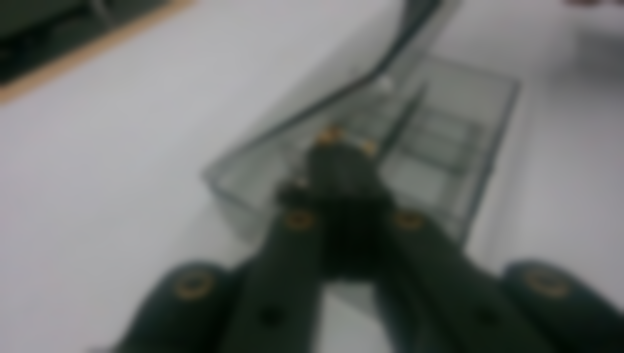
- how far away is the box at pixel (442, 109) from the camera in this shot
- 10.5 inches
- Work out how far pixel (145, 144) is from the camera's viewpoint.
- 9.9 inches
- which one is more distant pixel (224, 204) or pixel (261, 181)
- Pixel (261, 181)
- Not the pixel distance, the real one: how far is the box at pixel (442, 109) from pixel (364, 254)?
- 8.6 inches
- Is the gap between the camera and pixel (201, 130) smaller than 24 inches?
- Yes
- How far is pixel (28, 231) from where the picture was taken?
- 7.9 inches
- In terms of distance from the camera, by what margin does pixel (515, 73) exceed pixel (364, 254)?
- 8.8 inches
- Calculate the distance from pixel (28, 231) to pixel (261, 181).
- 5.9 inches
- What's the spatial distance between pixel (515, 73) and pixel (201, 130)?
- 11.7 inches
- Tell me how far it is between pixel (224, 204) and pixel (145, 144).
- 4.9 inches
